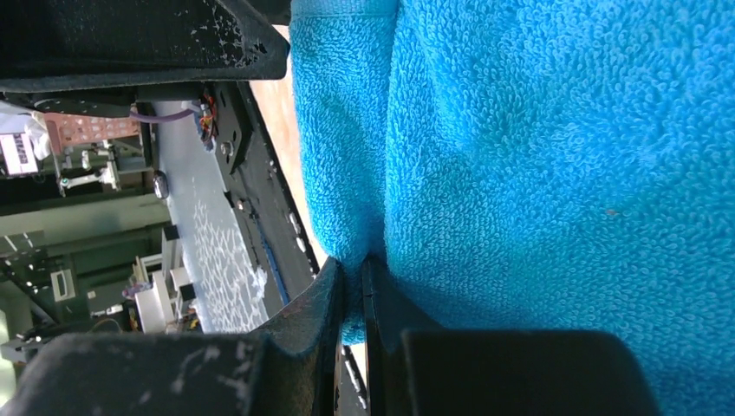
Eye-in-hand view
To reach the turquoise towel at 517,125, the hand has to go right.
